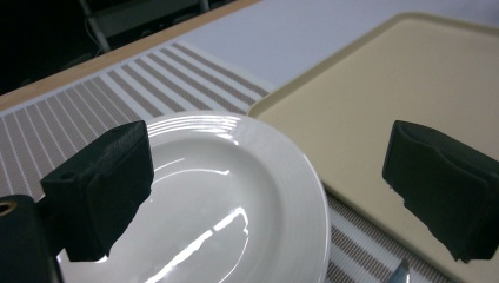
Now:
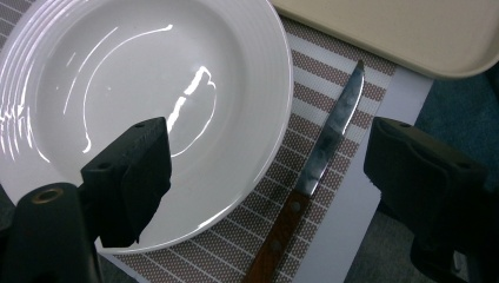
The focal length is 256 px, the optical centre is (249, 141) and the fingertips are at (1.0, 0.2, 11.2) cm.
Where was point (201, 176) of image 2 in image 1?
out of view
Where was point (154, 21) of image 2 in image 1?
[214, 163]
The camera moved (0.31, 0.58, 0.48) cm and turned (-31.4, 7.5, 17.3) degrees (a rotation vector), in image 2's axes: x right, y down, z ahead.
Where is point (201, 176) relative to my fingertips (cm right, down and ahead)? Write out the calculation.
Same point in image 1: out of view, so can't triangulate
Depth by eye ~ 16.5 cm
Right of the camera = (x - centre x) * depth / focal length = (201 - 249) * 16.5 / 256 = -3.1 cm
Down from the camera = (y - centre y) * depth / focal length = (176 - 141) * 16.5 / 256 = 2.3 cm
Offset = (right, down, depth) - fingertips = (-3.1, 2.3, 16.5) - (1.0, 0.2, 11.2) = (-4.1, 2.1, 5.3) cm
Is that point where the fingertips would close? no
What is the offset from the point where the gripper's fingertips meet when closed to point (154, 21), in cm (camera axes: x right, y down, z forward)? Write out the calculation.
Same point in image 1: (214, 163)
Lens distortion: small
With the camera's turn undone = (214, 163) rotated by (31.4, -7.5, -17.3) degrees = (159, 31)
Disparity in y = 31 - 21 = 10 px
Pixels from centre = 31 - 141 = -110 px
Depth = (focal length * move down - pixels from centre * move ahead) / disparity = (256 * 0.58 - (-110) * 0.48) / 10 = (148.48 - (-52.8)) / 10 = 201.28 / 10 = 20.1 cm
Right of the camera = (x - centre x) * depth / focal length = (154 - 249) * 20.1 / 256 = -7.5 cm
Down from the camera = (y - centre y) * depth / focal length = (21 - 141) * 20.1 / 256 = -9.4 cm
Offset = (right, down, depth) - fingertips = (-7.5, -9.4, 20.1) - (1.0, 0.2, 11.2) = (-8.5, -9.6, 8.9) cm
Is that point where the fingertips would close? no
